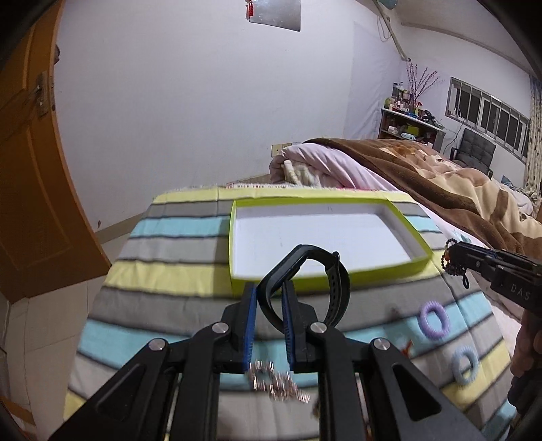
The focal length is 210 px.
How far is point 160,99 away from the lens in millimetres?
805

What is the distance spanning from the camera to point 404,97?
1.701 meters

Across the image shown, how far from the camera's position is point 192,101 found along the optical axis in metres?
0.910

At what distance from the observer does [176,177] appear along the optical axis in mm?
1123

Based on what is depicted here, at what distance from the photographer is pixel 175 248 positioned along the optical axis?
10.82 inches

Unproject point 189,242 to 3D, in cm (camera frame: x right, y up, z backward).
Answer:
(-11.2, -1.3, -28.5)

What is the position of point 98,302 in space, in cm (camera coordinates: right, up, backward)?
(-21.5, -8.7, -18.8)

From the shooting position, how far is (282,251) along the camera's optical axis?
10.85 inches

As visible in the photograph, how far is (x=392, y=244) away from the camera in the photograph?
290mm

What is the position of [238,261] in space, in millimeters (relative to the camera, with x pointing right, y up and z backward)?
(-37, -36, -258)

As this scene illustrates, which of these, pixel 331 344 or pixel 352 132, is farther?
pixel 352 132

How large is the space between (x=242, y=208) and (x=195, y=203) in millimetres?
104

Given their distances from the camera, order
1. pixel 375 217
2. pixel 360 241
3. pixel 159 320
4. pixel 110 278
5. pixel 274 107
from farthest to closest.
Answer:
1. pixel 274 107
2. pixel 375 217
3. pixel 360 241
4. pixel 110 278
5. pixel 159 320

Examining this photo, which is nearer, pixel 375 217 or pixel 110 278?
pixel 110 278

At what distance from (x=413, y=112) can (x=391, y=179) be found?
6.986 feet

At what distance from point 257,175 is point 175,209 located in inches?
45.75

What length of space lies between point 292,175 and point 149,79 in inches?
35.04

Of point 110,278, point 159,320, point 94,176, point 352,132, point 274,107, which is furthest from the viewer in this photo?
point 352,132

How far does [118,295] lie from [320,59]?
5.684ft

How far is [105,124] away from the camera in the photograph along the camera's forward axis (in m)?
0.702

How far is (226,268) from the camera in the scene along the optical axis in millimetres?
252

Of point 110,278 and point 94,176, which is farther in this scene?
point 94,176

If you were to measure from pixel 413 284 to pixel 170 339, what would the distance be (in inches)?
11.97
